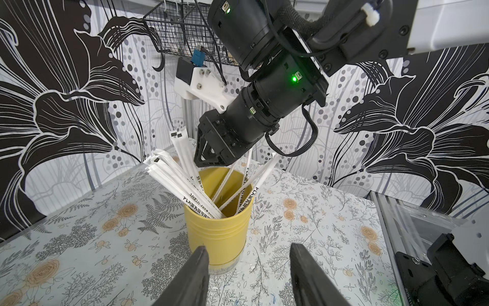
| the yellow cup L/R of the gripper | left |
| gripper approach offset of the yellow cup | 11.1 centimetres |
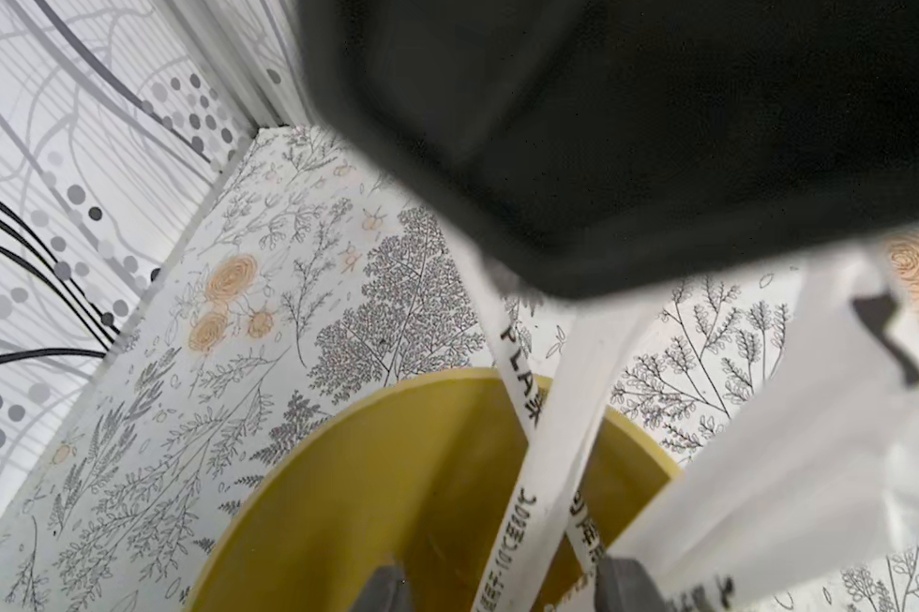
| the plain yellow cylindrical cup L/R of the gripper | left |
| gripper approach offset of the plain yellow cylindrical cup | 5.2 centimetres |
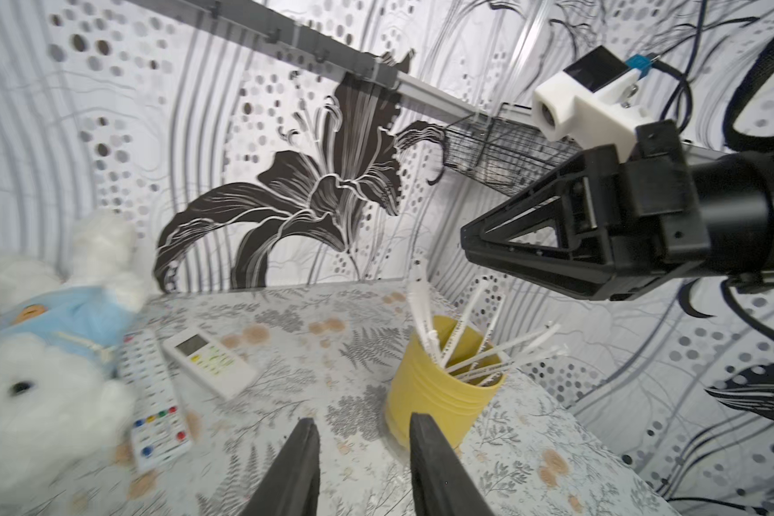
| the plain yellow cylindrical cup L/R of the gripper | right |
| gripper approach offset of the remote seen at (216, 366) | 23.6 centimetres |
